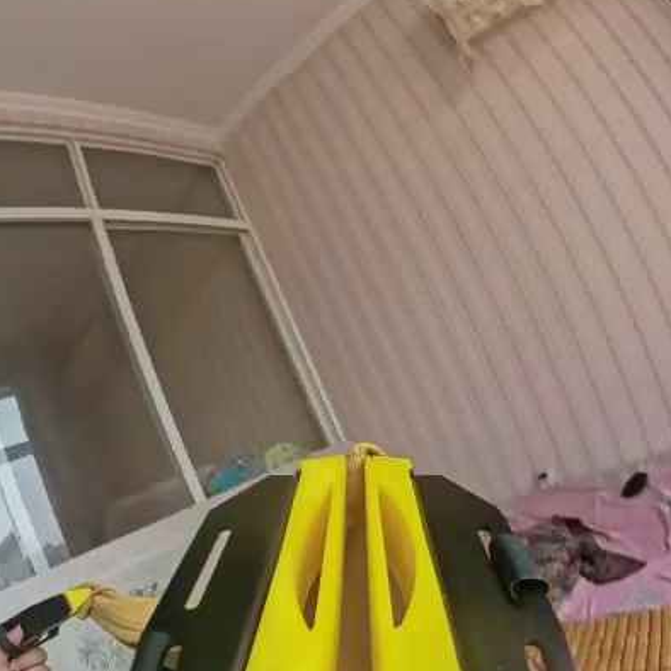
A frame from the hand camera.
1. From this vantage point, how far off is the spot at (561, 108)?
About 5.8 ft
2. Is the spot at (210, 84) more distant from the camera than 10 ft? Reply YES or NO.
NO
3. The spot at (298, 223) is how far from the camera?
About 8.2 ft
4. Does the spot at (298, 411) fall at a range of less than 10 ft from the camera? Reply YES or NO.
YES
5. Is the spot at (588, 595) nearer the camera than the spot at (58, 339) is? Reply YES or NO.
YES
6. What distance is there between the spot at (561, 108) and the spot at (58, 339)?
About 7.2 ft
7. Camera distance of the spot at (653, 625)?
About 2.3 ft
8. Give an estimate of the distance between the spot at (210, 84) and the spot at (298, 411).
About 5.9 ft
